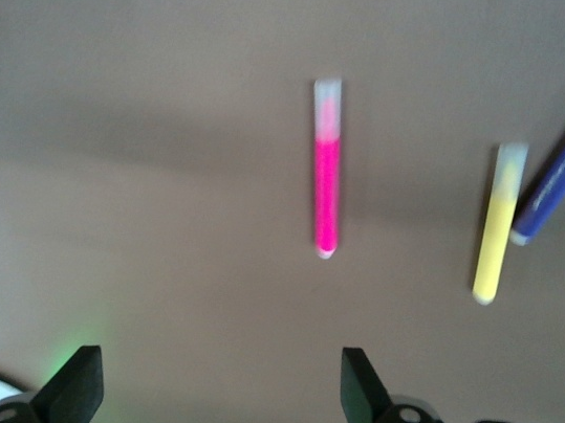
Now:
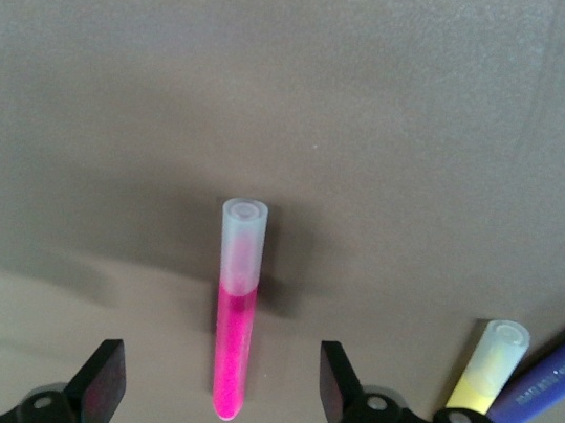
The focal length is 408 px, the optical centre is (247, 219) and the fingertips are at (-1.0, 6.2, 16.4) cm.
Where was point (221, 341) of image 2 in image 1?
[320, 184]
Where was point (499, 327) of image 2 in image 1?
[506, 149]
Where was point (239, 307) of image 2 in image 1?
[330, 152]
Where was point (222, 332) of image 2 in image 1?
[320, 176]
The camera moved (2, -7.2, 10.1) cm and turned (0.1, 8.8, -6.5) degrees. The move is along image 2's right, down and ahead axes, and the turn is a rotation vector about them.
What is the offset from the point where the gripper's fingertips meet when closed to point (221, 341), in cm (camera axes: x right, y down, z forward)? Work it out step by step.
Same point in image 1: (320, 184)
Lens distortion: small
Without the rotation = (320, 184) rotated by (-0.1, -8.8, 6.5) degrees = (260, 190)
Disparity in y = 190 - 341 = -151 px
Pixels from centre = 190 - 219 = -29 px
Depth = (focal length * move down - pixels from centre * move ahead) / disparity = (408 * (-7.2) - (-29) * 10.1) / (-151) = (-2937.6 - (-292.9)) / (-151) = -2644.7 / (-151) = 17.5 cm
Right of the camera = (x - centre x) * depth / focal length = (221 - 247) * 17.5 / 408 = -1.1 cm
Down from the camera = (y - centre y) * depth / focal length = (341 - 219) * 17.5 / 408 = 5.2 cm
Offset = (right, down, depth) - fingertips = (-1.1, 5.2, 17.5) - (-1.0, 6.2, 16.4) = (-0.1, -1.0, 1.1) cm
Between the fingers? maybe
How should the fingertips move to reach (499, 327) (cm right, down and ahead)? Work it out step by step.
Same point in image 1: (506, 149)
Lens distortion: small
Without the rotation = (506, 149) rotated by (-0.1, -8.8, 6.5) degrees = (431, 179)
Disparity in y = 179 - 327 = -148 px
Pixels from centre = 179 - 219 = -40 px
Depth = (focal length * move down - pixels from centre * move ahead) / disparity = (408 * (-7.2) - (-40) * 10.1) / (-148) = (-2937.6 - (-404)) / (-148) = -2533.6 / (-148) = 17.1 cm
Right of the camera ≈ 10.7 cm
Down from the camera ≈ 4.6 cm
Offset = (right, down, depth) - fingertips = (10.7, 4.6, 17.1) - (-1.0, 6.2, 16.4) = (11.7, -1.6, 0.7) cm
Between the fingers? no
